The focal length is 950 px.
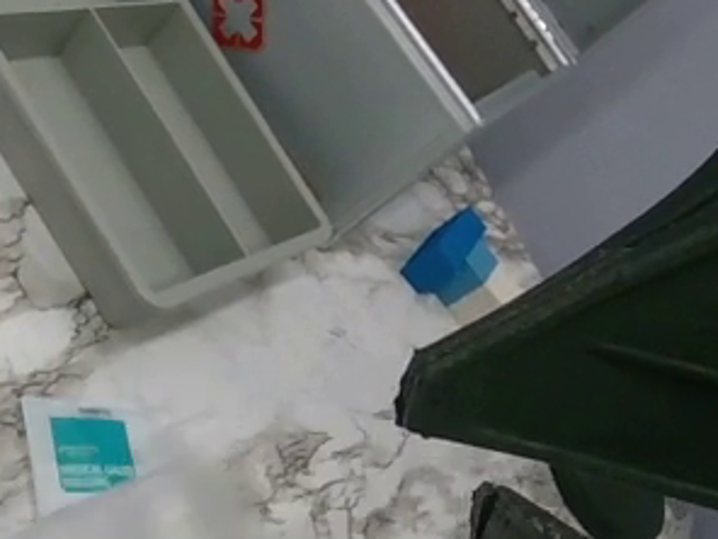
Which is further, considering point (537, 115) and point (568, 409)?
point (537, 115)

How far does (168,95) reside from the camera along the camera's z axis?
51.7 centimetres

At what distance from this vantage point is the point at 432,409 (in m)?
0.18

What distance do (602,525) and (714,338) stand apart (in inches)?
17.50

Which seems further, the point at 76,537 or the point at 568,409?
the point at 76,537

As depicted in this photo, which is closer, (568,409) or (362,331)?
(568,409)

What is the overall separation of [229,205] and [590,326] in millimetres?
347

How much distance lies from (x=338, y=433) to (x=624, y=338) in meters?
0.31

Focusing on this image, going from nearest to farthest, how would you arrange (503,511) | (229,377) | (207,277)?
(503,511)
(207,277)
(229,377)

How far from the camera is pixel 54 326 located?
387mm

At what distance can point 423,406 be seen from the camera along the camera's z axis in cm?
18.2

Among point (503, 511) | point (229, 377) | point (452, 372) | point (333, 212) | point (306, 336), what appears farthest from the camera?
point (333, 212)

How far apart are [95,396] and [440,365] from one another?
9.44 inches

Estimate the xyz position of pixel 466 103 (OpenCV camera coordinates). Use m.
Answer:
(0.050, -0.078, 0.477)

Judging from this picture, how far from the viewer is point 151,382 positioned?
1.342 feet

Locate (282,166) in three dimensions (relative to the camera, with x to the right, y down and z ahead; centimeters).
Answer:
(-4.0, -5.2, 50.0)

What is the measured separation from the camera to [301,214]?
1.644ft

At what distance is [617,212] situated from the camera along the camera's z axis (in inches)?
29.21

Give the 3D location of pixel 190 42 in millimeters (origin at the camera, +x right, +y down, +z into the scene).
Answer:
(-89, -118, 511)

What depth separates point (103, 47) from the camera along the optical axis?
1.496 ft

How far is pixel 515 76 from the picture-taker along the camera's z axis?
62.0 centimetres

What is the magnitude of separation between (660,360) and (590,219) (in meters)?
0.59

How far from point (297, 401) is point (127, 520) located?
0.421 ft
